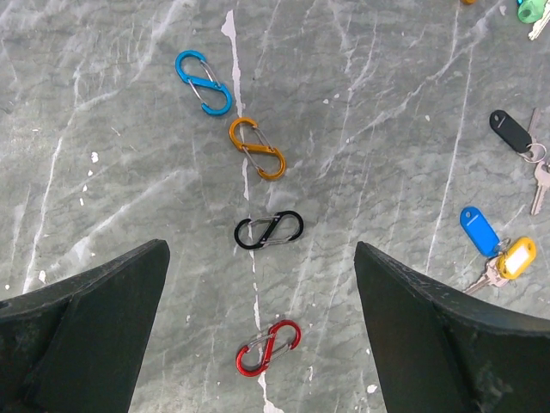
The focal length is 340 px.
(1) Which is farther out, the spot at pixel <510, 195> or the spot at pixel <109, 289>?
Solution: the spot at pixel <510, 195>
(2) need distance the spot at pixel <394, 326> to the spot at pixel <43, 57>
Solution: 10.3 in
(3) I want the one farther from the camera, the spot at pixel <394, 326> or the spot at pixel <149, 89>.
Solution: the spot at pixel <149, 89>
(4) What distance is the spot at pixel <43, 57> from the camera at?
Solution: 8.7 in
(5) Compute the depth of the spot at pixel <77, 246> in camera coordinates.
Solution: 8.6 in
(6) What is the depth value of the spot at pixel <208, 121>?
Solution: 9.6 in
